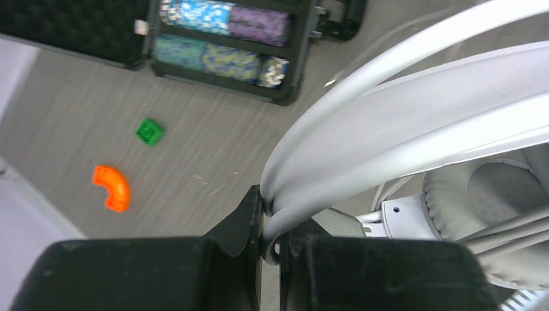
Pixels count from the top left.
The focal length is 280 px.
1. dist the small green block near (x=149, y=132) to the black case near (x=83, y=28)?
about 6.3 inches
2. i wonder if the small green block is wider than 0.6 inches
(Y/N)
Y
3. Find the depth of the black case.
about 14.0 inches
